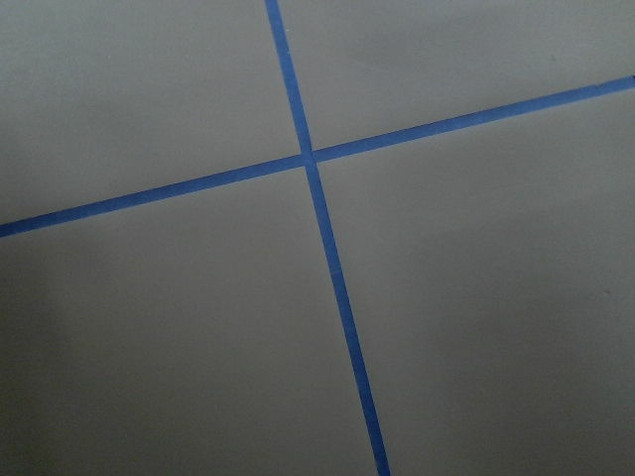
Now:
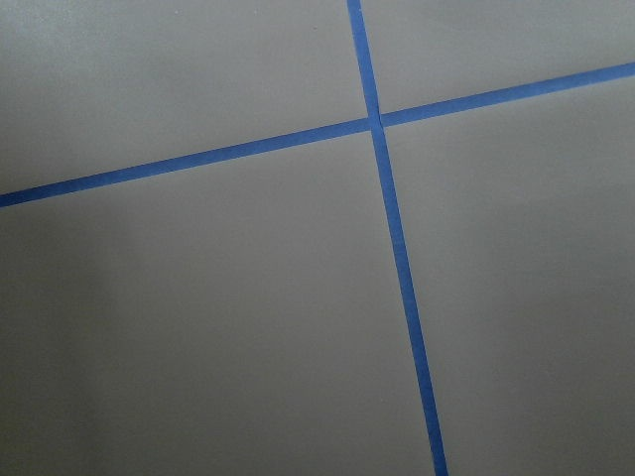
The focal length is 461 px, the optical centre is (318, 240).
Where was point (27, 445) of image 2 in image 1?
out of view
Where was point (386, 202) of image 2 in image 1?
[322, 234]
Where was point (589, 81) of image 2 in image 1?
[506, 114]
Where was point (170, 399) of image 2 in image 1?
[118, 437]
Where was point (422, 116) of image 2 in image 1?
[352, 151]
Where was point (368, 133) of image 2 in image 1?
[302, 168]
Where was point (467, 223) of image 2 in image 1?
[400, 251]
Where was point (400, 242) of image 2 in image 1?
[337, 272]
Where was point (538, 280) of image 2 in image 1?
[468, 302]
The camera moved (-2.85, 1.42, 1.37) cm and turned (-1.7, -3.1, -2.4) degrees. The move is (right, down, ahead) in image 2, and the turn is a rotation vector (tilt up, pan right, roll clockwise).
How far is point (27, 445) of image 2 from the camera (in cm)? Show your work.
Same point in image 1: out of view, so can't triangulate
Depth by eye ≈ 38.6 cm
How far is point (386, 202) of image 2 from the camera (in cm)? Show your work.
Same point in image 1: (322, 234)
Lens distortion: small
Corrected for the turn = (322, 234) rotated by (1.7, 3.1, 2.4) degrees = (348, 221)
Disparity in x = 348 − 386 = -38 px
Pixels from centre = 348 − 318 = 30 px
Depth = (focal length × move right − pixels from centre × move ahead) / disparity = (461 × (-2.85) − 30 × 1.37) / (-38) = (-1313.85 − 41.1) / (-38) = -1354.95 / (-38) = 35.7 cm
